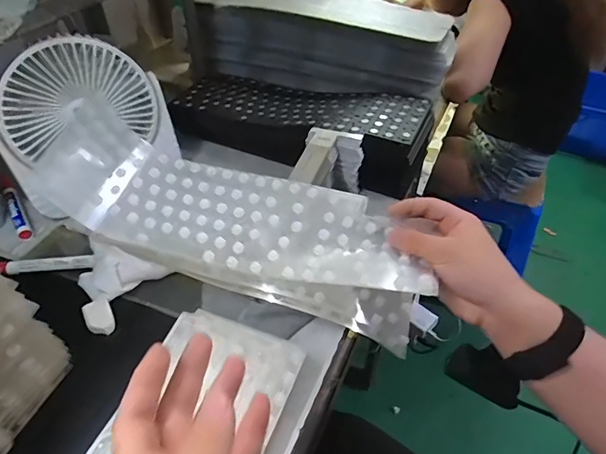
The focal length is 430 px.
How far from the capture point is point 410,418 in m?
1.242

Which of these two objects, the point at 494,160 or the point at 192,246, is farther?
the point at 494,160

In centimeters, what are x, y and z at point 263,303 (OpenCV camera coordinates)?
(-3.9, 7.6, 42.5)

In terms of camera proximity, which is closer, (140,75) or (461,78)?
(140,75)

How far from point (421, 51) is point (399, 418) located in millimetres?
1038

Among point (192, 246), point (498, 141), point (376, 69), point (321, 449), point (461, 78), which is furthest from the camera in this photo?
point (498, 141)

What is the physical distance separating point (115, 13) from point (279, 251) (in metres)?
0.743

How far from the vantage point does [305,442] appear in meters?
0.530

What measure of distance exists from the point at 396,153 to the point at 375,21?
0.255m

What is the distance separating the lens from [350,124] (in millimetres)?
550

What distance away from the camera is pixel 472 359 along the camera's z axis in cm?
39.8

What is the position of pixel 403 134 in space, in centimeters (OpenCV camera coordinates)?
(12.5, -11.5, 53.3)

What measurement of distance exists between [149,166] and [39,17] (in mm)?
179

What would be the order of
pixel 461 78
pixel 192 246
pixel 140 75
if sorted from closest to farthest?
pixel 192 246, pixel 140 75, pixel 461 78

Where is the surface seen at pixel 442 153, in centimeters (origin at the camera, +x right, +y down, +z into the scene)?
(37.3, -19.5, 114.7)

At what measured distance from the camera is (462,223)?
40.3 centimetres

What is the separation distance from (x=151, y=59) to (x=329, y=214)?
0.733m

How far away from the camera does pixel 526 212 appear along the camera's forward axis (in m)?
1.199

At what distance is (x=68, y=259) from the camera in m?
0.481

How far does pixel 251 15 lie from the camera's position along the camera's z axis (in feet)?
2.293

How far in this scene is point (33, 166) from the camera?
497mm

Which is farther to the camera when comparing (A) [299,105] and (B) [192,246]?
(A) [299,105]

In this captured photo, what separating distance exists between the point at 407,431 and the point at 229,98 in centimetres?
106.3
